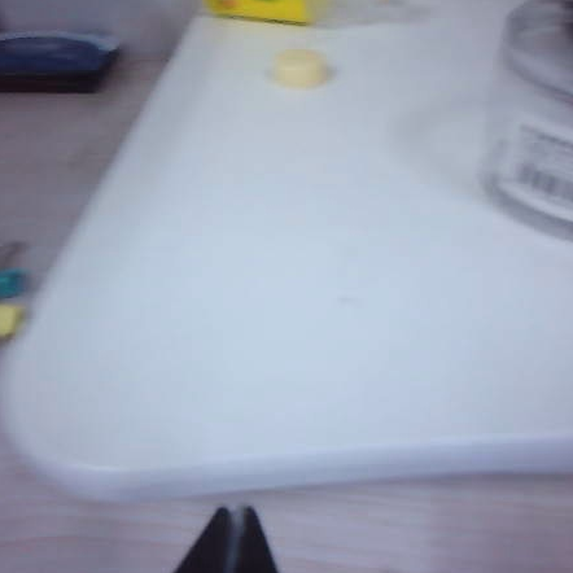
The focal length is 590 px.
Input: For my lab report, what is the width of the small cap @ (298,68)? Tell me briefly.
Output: About 33mm.
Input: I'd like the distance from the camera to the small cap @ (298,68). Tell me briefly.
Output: Roughly 360mm.
